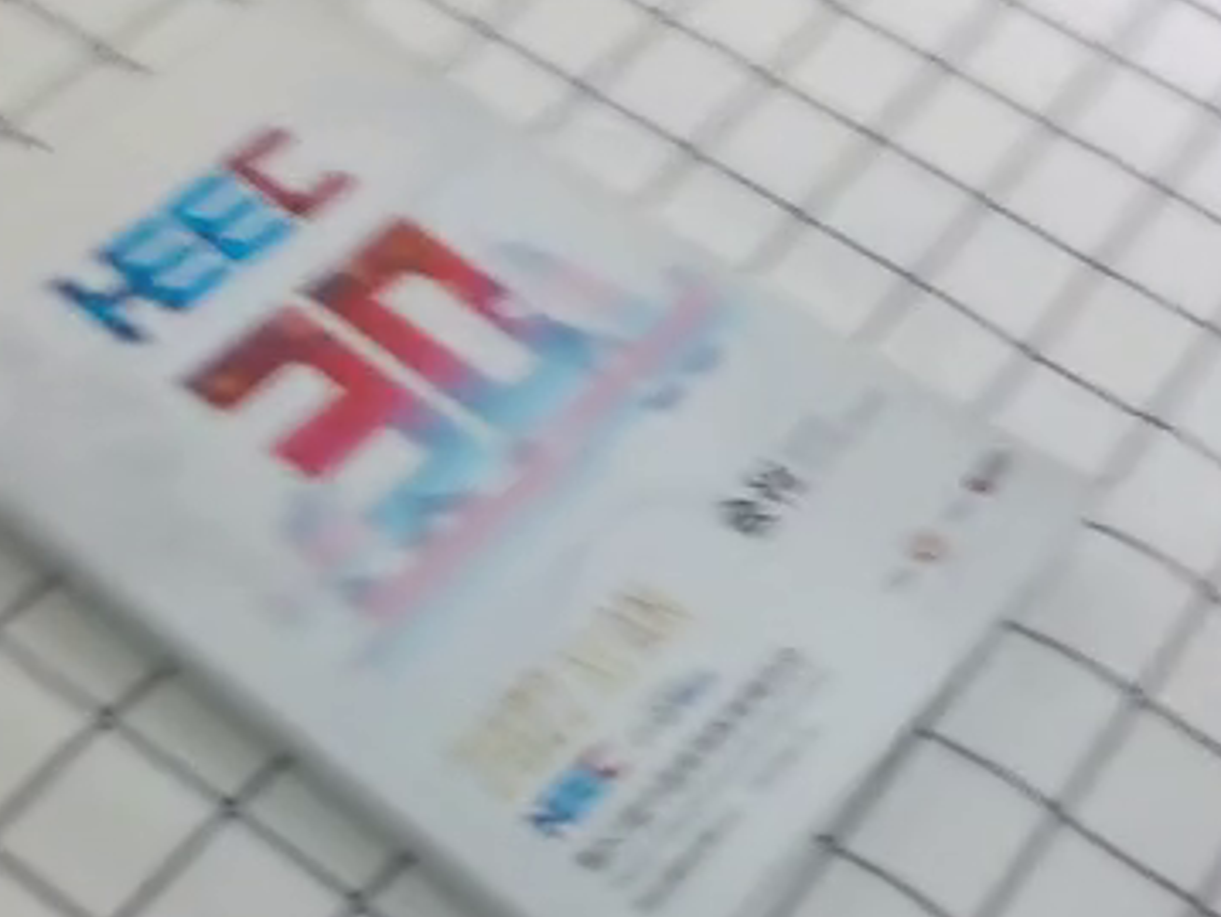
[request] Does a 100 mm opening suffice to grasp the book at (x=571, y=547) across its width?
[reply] no
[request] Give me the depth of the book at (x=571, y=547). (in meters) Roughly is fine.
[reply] Seen from the camera, the book at (x=571, y=547) lies at a depth of 0.56 m.
